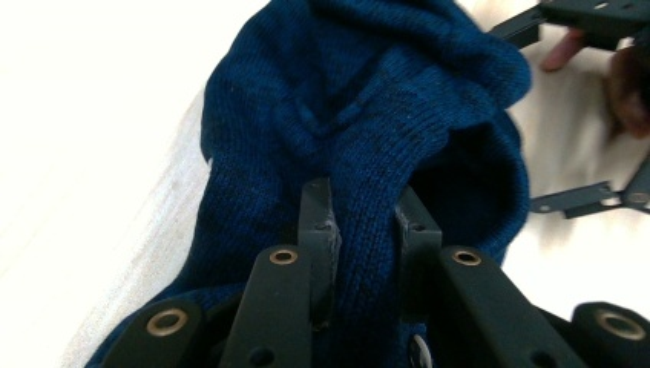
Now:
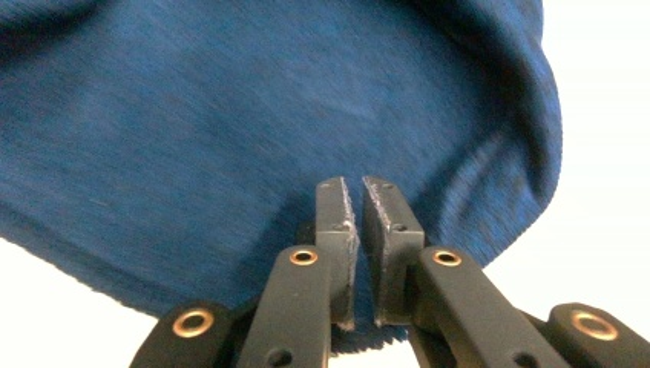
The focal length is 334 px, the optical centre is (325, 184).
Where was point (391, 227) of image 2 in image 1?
moved
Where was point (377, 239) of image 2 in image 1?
on the gripper
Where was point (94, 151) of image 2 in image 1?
out of view
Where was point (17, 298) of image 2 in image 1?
out of view
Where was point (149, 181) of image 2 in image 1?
out of view
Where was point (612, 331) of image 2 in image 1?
on the gripper
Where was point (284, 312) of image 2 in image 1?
on the gripper
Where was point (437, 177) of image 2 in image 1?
out of view
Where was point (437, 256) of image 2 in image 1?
on the gripper
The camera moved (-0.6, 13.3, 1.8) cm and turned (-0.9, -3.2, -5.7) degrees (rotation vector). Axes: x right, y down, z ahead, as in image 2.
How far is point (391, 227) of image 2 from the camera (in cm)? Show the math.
Same point in image 1: it moved, so can't triangulate
Estimated depth ≈ 7.9 cm
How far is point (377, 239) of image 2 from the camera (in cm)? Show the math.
Same point in image 1: it moves with the camera, so can't triangulate
Estimated depth ≈ 8.4 cm
